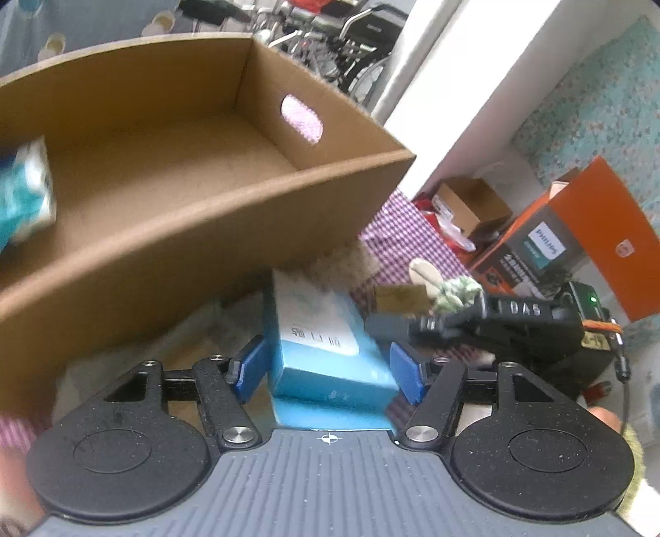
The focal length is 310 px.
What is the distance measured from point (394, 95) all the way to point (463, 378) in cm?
108.8

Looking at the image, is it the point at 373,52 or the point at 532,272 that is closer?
the point at 532,272

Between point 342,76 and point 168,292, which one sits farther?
point 342,76

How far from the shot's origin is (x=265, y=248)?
0.20 meters

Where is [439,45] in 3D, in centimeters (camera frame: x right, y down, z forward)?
(34.2, -71.5, 74.2)

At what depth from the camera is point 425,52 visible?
78.8 centimetres

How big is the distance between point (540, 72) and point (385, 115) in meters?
0.60

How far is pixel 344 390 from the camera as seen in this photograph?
146mm

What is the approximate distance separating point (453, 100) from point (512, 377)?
37.88 inches

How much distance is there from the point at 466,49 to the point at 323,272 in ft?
2.87

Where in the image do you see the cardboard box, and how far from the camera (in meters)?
(198,231), 0.137 meters

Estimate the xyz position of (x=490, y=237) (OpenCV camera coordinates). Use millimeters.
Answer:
(583, -125, 1025)

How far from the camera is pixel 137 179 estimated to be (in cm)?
25.5

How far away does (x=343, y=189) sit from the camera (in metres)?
0.21

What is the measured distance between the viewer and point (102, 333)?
135mm

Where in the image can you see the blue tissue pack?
[325, 351]

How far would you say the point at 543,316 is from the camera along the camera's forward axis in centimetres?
15.4

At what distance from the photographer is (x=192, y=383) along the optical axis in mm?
87
